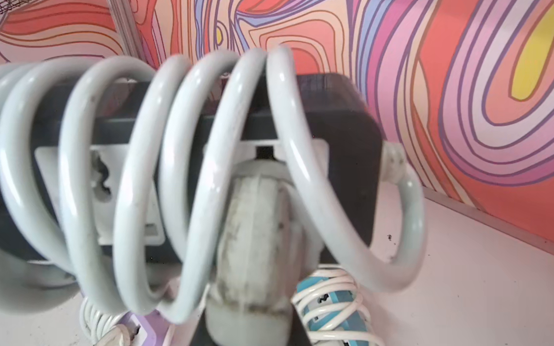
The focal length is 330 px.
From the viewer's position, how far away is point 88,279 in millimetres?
90

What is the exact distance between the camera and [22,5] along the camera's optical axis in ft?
1.76

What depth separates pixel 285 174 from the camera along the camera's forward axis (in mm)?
86

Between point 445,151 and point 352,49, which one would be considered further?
point 445,151

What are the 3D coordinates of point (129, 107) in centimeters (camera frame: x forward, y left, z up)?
(8.9, 4.2, 1.7)

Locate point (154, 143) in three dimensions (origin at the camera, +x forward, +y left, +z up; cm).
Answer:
(8.2, 3.2, 0.7)

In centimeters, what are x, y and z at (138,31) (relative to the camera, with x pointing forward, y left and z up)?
(73.7, 33.4, 31.8)

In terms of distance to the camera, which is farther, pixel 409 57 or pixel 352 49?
pixel 352 49

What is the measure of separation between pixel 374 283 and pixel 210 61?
0.07m

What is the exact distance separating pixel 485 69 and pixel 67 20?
0.74 metres

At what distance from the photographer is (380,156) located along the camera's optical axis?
0.09 metres

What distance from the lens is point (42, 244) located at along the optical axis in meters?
0.09

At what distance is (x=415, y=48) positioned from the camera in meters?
0.48

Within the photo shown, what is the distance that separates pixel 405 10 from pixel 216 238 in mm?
467

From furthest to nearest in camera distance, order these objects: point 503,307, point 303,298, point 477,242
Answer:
point 477,242, point 503,307, point 303,298

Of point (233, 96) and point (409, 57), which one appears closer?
point (233, 96)

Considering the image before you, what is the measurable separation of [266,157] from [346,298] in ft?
1.13

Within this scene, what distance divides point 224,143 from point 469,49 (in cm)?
47.1

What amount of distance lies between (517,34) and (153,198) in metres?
0.48

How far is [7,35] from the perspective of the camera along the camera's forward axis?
1.759ft

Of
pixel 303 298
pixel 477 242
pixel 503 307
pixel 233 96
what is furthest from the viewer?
pixel 477 242

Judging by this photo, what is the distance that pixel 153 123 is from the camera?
0.08m

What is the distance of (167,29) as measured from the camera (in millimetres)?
685
